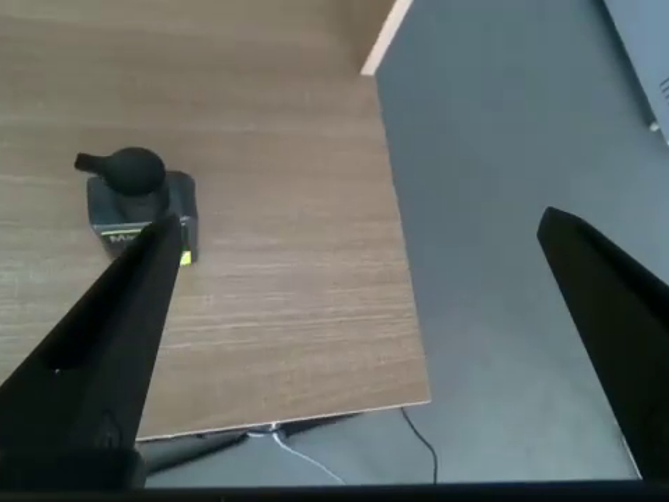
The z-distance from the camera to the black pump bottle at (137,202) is 28 cm.
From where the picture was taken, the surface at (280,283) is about 40 cm away.
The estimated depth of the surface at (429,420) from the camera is 116 cm.
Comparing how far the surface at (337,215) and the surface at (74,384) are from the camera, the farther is the surface at (337,215).
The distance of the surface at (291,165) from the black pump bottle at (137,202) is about 18 cm.
